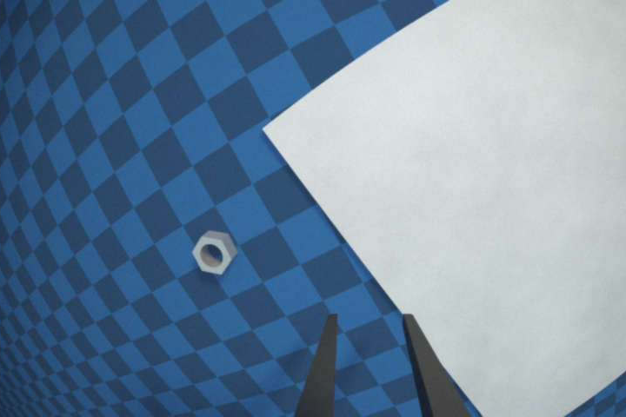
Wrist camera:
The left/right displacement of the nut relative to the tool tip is 2.8 in left.
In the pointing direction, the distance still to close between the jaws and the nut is 0.9 in.
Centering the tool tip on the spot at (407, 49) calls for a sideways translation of 0.5 in right.
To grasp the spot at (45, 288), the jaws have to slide left.
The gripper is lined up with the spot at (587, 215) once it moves 4.1 in right and 1.4 in up.
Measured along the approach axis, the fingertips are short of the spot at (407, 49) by 0.8 in.
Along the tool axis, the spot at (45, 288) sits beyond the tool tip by 1.1 in.
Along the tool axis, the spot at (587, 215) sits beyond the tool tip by 0.8 in.
